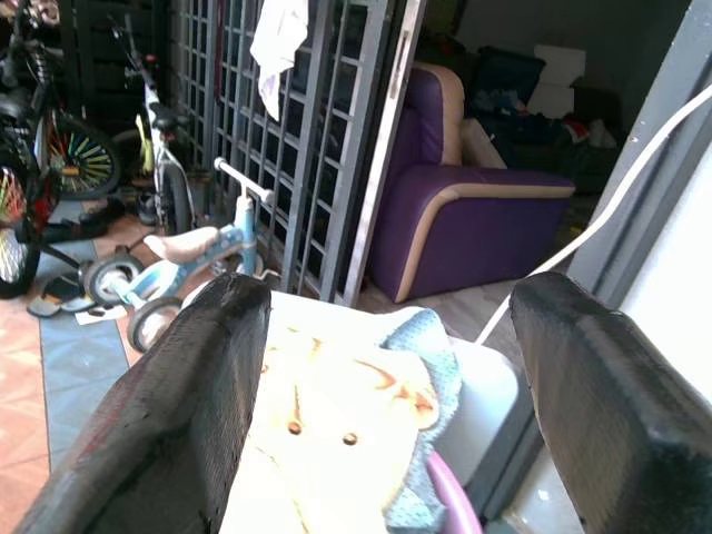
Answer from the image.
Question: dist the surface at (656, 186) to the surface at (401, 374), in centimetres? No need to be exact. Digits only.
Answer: 46

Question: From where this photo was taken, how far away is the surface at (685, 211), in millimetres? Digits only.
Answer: 623

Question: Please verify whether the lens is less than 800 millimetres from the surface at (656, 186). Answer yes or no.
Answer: Yes

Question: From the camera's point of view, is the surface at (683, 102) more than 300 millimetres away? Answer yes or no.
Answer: Yes

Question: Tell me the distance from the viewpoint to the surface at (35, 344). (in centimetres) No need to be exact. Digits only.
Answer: 117

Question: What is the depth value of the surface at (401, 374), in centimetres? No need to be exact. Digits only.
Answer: 43

